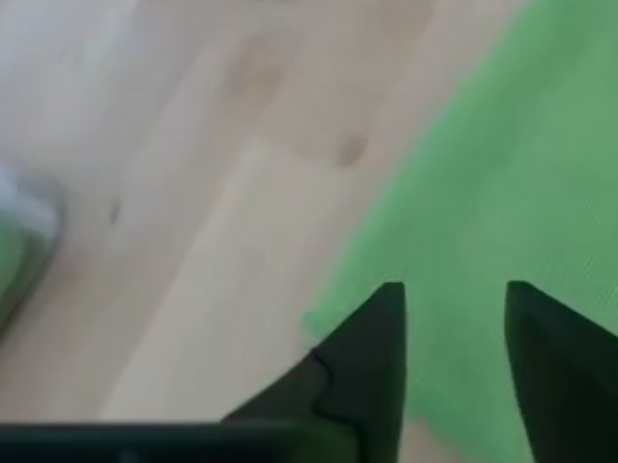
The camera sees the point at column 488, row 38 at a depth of 20.6 cm.
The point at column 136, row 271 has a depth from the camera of 22.5 cm.
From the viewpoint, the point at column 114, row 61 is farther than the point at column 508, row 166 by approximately 8.1 cm.
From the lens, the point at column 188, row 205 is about 22.7 cm away.
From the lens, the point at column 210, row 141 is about 23.4 cm away.
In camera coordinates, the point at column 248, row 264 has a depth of 20.9 cm.
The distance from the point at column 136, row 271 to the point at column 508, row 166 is 14.4 cm.
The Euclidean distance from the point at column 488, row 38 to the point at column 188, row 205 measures 13.3 cm.
